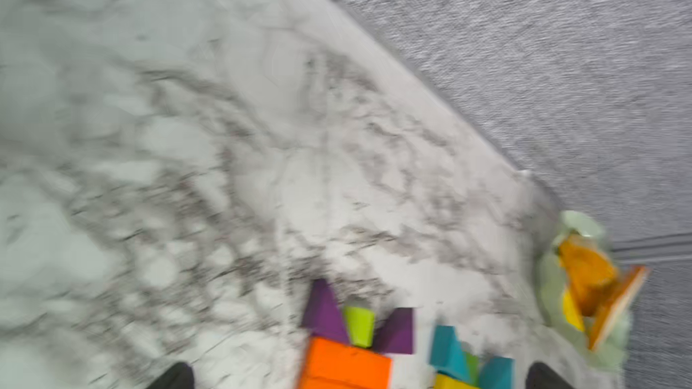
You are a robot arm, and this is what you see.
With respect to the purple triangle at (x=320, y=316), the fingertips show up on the right side of the frame.
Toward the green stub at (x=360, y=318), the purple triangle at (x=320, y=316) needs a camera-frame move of 3.4 centimeters to the right, 1.3 centimeters down and 3.3 centimeters forward.
